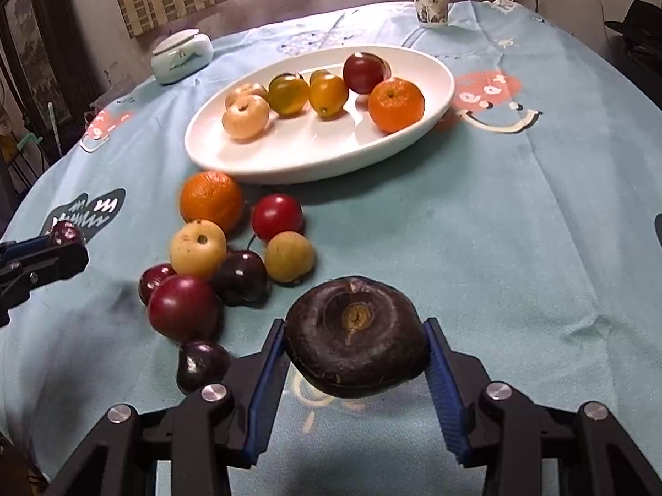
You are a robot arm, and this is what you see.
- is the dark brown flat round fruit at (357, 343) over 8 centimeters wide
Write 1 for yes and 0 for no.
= 0
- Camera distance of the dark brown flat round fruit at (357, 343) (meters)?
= 0.100
